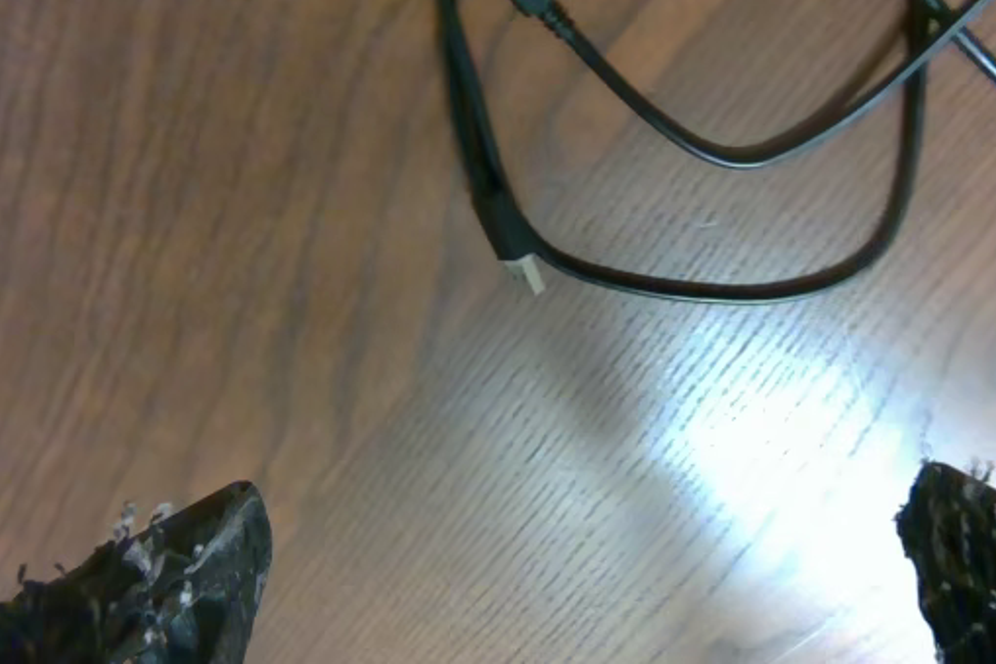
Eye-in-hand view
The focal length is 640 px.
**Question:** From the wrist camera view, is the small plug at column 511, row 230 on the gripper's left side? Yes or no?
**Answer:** Yes

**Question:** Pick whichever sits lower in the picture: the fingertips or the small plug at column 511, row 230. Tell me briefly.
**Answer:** In the picture, the fingertips appear lower than the small plug at column 511, row 230.

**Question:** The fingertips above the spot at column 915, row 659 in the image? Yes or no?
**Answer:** Yes.

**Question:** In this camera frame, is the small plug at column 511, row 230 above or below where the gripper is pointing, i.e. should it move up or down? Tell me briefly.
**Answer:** Head up to aim at the small plug at column 511, row 230.

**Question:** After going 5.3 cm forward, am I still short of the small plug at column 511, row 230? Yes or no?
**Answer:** Yes

